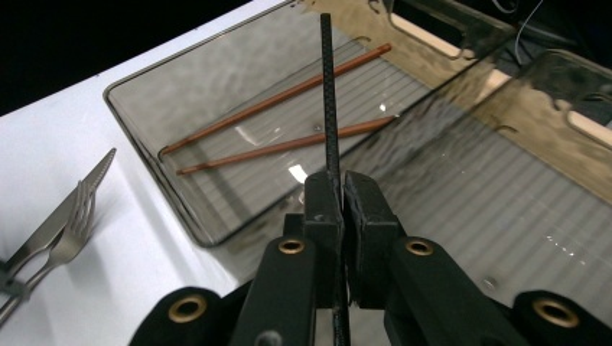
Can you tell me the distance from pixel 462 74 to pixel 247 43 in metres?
0.172

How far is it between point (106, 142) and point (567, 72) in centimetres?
37.9

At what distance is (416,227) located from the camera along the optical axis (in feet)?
0.747

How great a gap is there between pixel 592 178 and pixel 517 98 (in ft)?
0.259

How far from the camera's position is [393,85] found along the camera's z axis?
306 millimetres

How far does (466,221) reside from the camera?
0.227m

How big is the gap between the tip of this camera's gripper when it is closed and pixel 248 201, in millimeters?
148

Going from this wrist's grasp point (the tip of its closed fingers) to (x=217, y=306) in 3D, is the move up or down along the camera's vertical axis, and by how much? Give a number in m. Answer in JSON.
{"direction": "down", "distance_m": 0.017}

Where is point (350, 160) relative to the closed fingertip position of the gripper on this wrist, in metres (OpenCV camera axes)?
(0.017, -0.014, 0.068)

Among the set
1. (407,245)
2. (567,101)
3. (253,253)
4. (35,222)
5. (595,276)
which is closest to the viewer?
(407,245)

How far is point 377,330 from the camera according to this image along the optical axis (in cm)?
19.3

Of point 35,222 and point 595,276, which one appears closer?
point 595,276

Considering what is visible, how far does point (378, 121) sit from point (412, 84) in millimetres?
65

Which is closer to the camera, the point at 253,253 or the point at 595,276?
the point at 253,253

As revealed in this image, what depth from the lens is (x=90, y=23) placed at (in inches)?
14.02

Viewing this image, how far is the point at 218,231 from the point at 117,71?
0.813 feet

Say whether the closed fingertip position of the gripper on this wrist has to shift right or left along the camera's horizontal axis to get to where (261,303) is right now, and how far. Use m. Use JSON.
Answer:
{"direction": "left", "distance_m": 0.016}

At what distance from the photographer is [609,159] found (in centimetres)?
22.1

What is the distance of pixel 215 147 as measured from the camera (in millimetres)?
280

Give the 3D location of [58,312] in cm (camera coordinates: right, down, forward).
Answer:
(-17.0, 9.6, 21.5)

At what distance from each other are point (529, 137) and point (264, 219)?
229 millimetres

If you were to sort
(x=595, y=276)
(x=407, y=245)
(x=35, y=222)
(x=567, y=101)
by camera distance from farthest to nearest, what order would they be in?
(x=35, y=222) > (x=567, y=101) > (x=595, y=276) > (x=407, y=245)

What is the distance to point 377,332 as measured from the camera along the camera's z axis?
19.2cm

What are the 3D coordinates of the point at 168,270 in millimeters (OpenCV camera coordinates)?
(-99, 70, 225)

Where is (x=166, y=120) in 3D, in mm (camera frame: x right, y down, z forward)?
(-119, -45, 268)

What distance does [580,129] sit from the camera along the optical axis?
22.4 centimetres

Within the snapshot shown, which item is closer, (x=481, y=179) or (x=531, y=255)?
(x=531, y=255)
